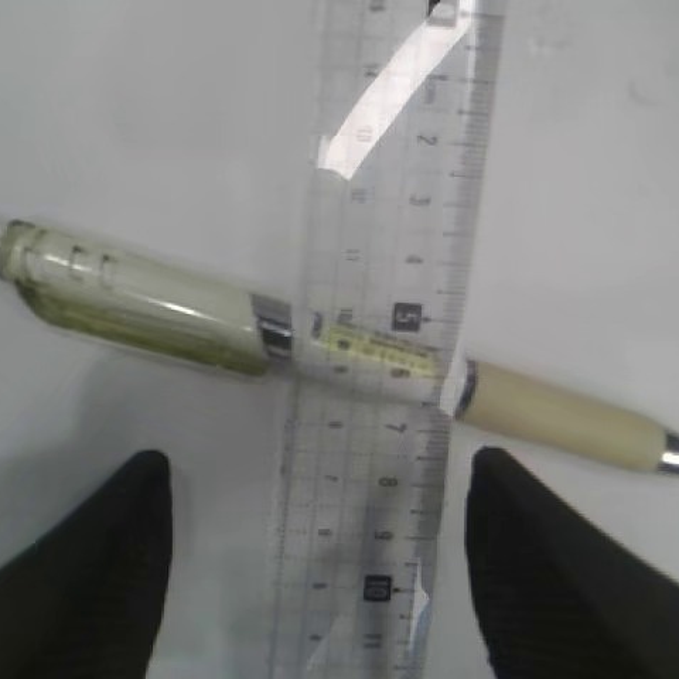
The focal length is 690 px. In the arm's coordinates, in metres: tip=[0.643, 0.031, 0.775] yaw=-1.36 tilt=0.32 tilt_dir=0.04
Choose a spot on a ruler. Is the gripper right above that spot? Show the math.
Ruler: at (406, 85)
Going straight down, the gripper lands at: (319, 487)
Gap right in the image ~ 0.013 m
Gap up in the image ~ 0.071 m
Image right, in the arm's axes = (cos(yaw), sin(yaw)) = (cos(-1.36), sin(-1.36)) = (0.209, -0.978)
Image up, in the arm's axes = (-sin(yaw), cos(yaw)) = (0.978, 0.209)
Move = gap right * image right + gap up * image up = 0.013 * (0.209, -0.978) + 0.071 * (0.978, 0.209) = (0.072, 0.002) m
Goal = tip + move = (0.643, 0.031) + (0.072, 0.002) = (0.715, 0.033) m
Distance to move = sqrt(0.072**2 + 0.002**2) = 0.072 m
Lined up (within 0.02 m)? 0.072 >= 0.02, so no
